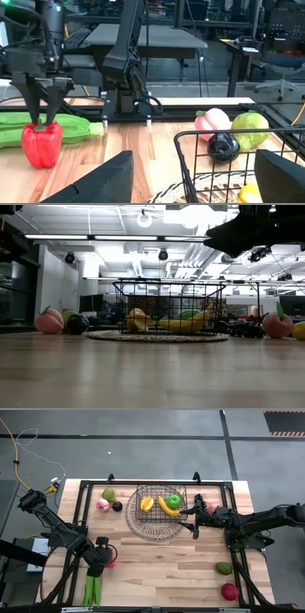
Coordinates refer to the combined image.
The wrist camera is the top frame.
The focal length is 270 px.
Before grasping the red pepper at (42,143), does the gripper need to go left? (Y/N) Y.
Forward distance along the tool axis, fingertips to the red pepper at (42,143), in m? Something like 0.295 m.
